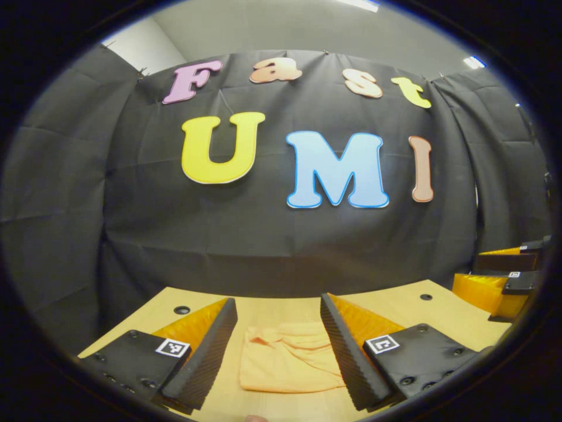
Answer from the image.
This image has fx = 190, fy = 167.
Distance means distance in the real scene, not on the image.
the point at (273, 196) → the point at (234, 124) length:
351 mm
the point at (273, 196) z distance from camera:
625 mm
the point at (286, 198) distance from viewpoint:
623 mm
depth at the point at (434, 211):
608 mm
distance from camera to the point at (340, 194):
614 mm
